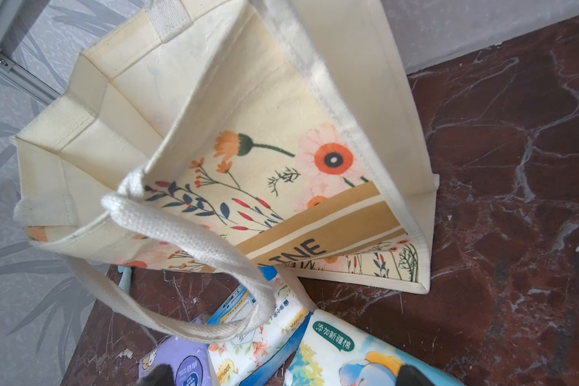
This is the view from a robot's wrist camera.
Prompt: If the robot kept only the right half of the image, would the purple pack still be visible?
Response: no

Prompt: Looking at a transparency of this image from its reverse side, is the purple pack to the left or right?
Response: right

